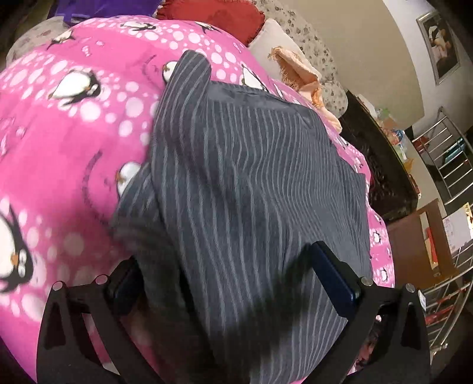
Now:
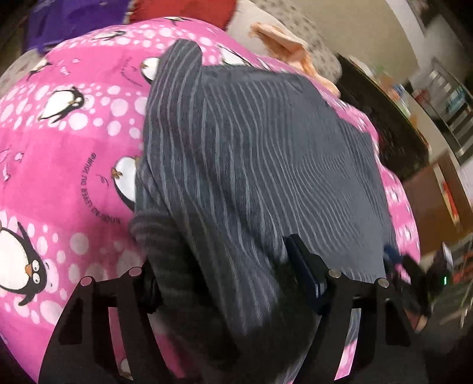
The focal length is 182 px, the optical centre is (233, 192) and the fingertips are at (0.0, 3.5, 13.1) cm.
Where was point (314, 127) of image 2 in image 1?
[314, 163]
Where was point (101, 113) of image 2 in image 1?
[115, 109]
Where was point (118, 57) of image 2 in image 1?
[142, 51]
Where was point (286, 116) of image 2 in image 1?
[291, 149]
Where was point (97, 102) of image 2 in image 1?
[113, 95]
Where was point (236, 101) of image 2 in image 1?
[248, 126]
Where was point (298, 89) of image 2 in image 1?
[307, 124]
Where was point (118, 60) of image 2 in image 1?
[141, 55]
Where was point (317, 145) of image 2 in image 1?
[314, 180]
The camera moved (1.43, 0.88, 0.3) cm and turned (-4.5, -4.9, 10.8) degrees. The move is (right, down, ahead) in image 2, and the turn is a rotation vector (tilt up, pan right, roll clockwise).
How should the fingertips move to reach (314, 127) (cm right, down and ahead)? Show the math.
Match in image 1: (314, 163)
Lens distortion: too large to triangulate
Estimated depth: about 21.2 cm
Right of the camera: about 10.5 cm
Down from the camera: about -8.6 cm
Offset = (right, down, depth) - fingertips = (10.5, -8.6, 21.2) - (0.0, 3.5, 13.1) = (10.5, -12.1, 8.1) cm
Between the fingers? no
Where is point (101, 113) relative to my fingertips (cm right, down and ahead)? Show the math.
Match in image 1: (115, 109)
Lens distortion: too large to triangulate
Estimated depth: about 11.1 cm
Right of the camera: about -11.0 cm
Down from the camera: about -6.6 cm
Offset = (right, down, depth) - fingertips = (-11.0, -6.6, 11.1) - (0.0, 3.5, 13.1) = (-11.0, -10.1, -2.0) cm
Between the fingers? no
